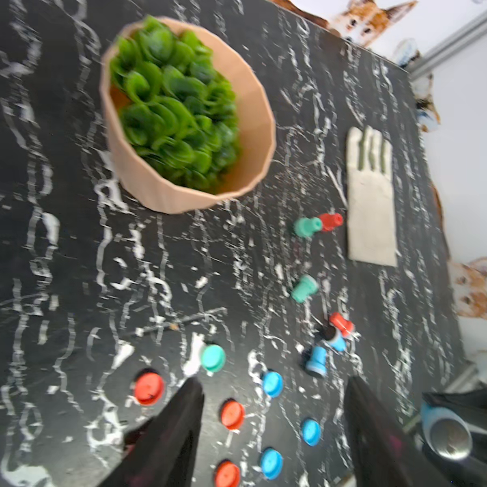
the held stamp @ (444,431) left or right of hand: Right
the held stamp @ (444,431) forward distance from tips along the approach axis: 0.041 m
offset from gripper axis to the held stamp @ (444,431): Right by 0.107 m, down by 0.094 m
